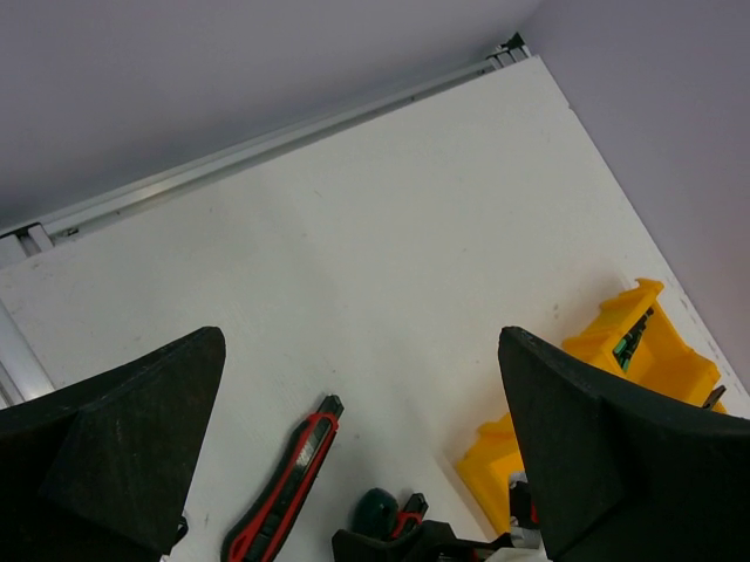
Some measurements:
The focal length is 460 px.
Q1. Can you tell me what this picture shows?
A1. Two dark gripper fingers reach over a white surface with a red and black utility knife, yellow plastic bins and a few other partly hidden items.

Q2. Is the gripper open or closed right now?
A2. The gripper is open, with a wide gap between its two dark fingers.

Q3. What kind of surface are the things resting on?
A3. They are on a plain white tabletop with a metal rail along one edge.

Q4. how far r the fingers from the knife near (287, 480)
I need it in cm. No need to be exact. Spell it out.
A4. Twenty-six centimetres

